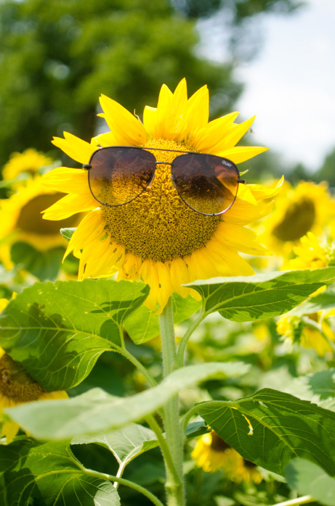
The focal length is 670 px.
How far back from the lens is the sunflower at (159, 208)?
Around 61.6 cm

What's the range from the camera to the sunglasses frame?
Around 61.0 cm

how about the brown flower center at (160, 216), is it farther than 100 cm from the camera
No

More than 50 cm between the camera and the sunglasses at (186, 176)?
Yes

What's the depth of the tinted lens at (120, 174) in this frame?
Around 61.9 cm

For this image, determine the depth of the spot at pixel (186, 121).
Around 63.2 cm

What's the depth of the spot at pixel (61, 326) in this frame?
Around 56.1 cm

